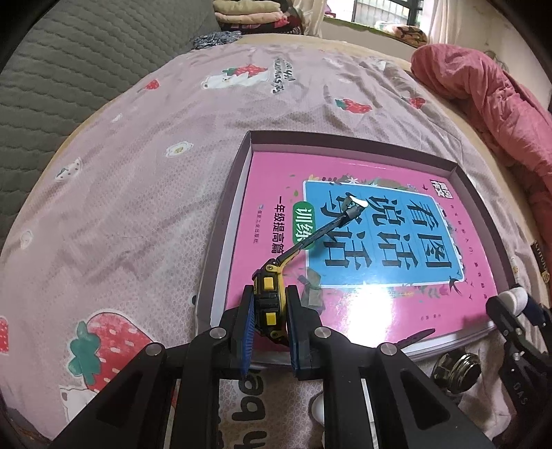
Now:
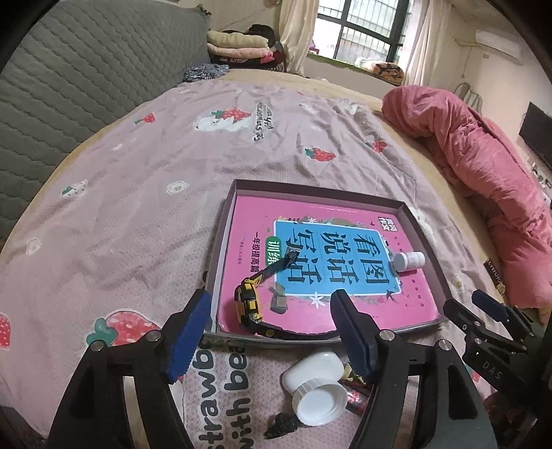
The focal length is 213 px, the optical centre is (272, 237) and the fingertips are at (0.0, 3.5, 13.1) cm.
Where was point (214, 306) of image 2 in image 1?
[217, 305]
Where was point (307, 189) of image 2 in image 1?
[344, 141]
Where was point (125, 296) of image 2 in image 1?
[111, 291]
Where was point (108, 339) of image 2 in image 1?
[92, 347]
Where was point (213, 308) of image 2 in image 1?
[215, 307]
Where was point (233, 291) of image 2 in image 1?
[246, 282]
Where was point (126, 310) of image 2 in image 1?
[108, 311]
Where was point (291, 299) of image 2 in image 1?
[329, 293]
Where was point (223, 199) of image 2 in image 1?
[235, 157]
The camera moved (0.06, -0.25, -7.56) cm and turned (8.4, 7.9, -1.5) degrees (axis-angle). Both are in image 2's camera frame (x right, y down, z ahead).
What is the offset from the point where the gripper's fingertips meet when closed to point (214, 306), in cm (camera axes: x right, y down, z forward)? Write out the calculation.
Same point in image 1: (217, 305)
Lens distortion: small
Without the rotation = (217, 305) rotated by (-8.4, -7.9, 1.5) degrees = (177, 344)
Disparity in y = 344 − 306 = 38 px
Pixels from centre = 344 − 237 = 107 px
Depth = (focal length × move down − pixels from centre × move ahead) / disparity = (213 × (-0.25) − 107 × (-7.56)) / 38 = (-53.25 − (-808.92)) / 38 = 755.67 / 38 = 19.9 cm
Right of the camera ≈ -5.8 cm
Down from the camera ≈ 6.9 cm
Offset = (right, down, depth) − fingertips = (-5.8, 6.9, 19.9) − (0.0, 3.5, 13.1) = (-5.8, 3.4, 6.8) cm
Between the fingers? no
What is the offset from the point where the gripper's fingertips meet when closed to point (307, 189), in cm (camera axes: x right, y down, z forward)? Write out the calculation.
Same point in image 1: (344, 141)
Lens distortion: too large to triangulate
Depth by eye ≈ 32.3 cm
Right of the camera ≈ 5.4 cm
Down from the camera ≈ -7.4 cm
Offset = (right, down, depth) − fingertips = (5.4, -7.4, 32.3) − (0.0, 3.5, 13.1) = (5.4, -10.9, 19.2) cm
Between the fingers? no
